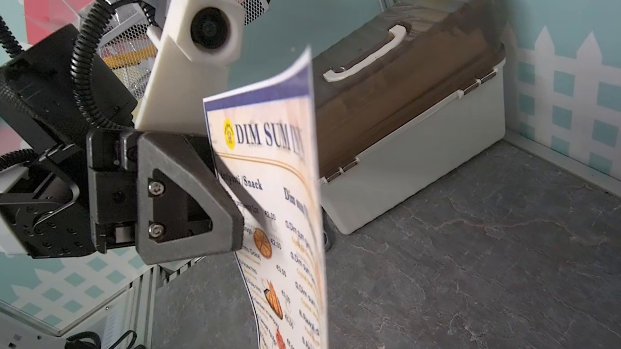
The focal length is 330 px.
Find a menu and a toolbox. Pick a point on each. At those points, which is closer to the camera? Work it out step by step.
Menu: pixel (260, 119), depth ≈ 11.8 cm
Toolbox: pixel (410, 78), depth ≈ 44.0 cm
Comparison: 11.8 < 44.0
Closer: menu
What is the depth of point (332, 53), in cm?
51.2
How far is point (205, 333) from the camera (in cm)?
56.9
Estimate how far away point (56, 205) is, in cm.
25.2
